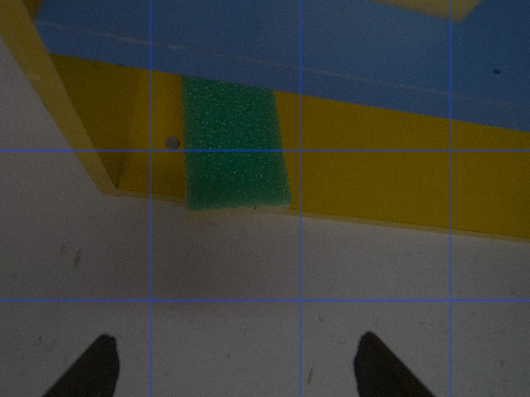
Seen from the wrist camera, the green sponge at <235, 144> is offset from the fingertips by 0.1 in right.
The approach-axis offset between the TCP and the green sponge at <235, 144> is 5.3 in.
